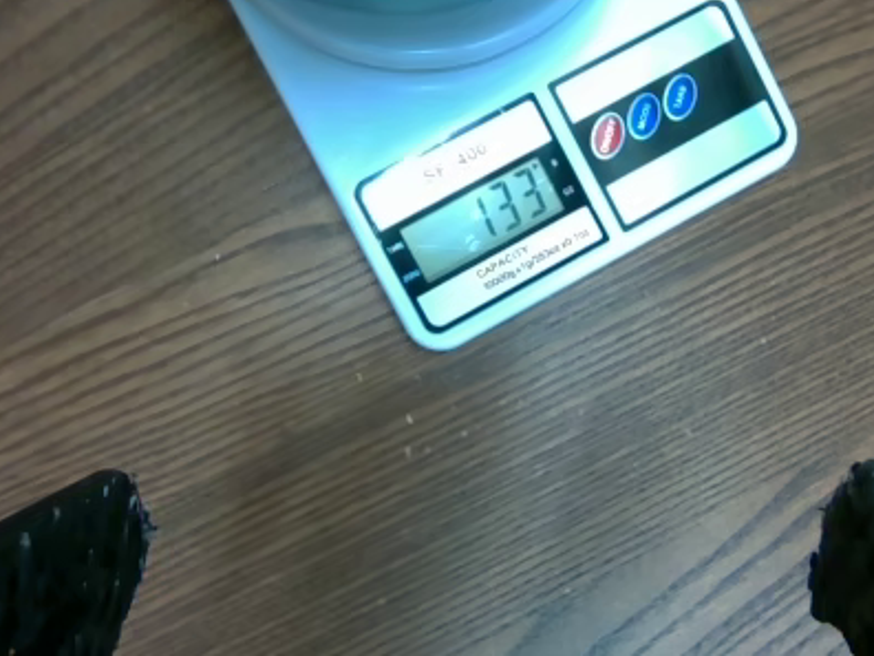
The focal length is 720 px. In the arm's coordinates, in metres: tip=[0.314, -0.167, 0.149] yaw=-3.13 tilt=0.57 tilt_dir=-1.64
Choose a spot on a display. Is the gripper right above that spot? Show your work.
Display: pixel (508, 204)
Where the gripper would land: (468, 410)
Error right in the picture ≈ 0.012 m
Error up in the picture ≈ 0.069 m
Picture right, in the arm's axes = (cos(yaw), sin(yaw)) = (cos(-3.13), sin(-3.13)) = (-1.000, -0.012)
Picture up, in the arm's axes = (-sin(yaw), cos(yaw)) = (0.012, -1.000)
Move = error right * picture right + error up * picture up = 0.012 * (-1.000, -0.012) + 0.069 * (0.012, -1.000) = (-0.011, -0.069) m
Goal = tip + move = (0.314, -0.167) + (-0.011, -0.069) = (0.303, -0.236) m
Length of the move = sqrt((-0.011)^2 + (-0.069)^2) = 0.070 m
Lined up (within 0.02 m)? 0.070 >= 0.02, so no
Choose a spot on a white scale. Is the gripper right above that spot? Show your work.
White scale: pixel (533, 133)
Where the gripper would land: (468, 410)
Error right in the picture ≈ 0.019 m
Error up in the picture ≈ 0.092 m
Picture right, in the arm's axes = (cos(yaw), sin(yaw)) = (cos(-3.13), sin(-3.13)) = (-1.000, -0.012)
Picture up, in the arm's axes = (-sin(yaw), cos(yaw)) = (0.012, -1.000)
Move = error right * picture right + error up * picture up = 0.019 * (-1.000, -0.012) + 0.092 * (0.012, -1.000) = (-0.018, -0.092) m
Goal = tip + move = (0.314, -0.167) + (-0.018, -0.092) = (0.296, -0.259) m
Length of the move = sqrt((-0.018)^2 + (-0.092)^2) = 0.094 m
Lined up (within 0.02 m)? 0.094 >= 0.02, so no
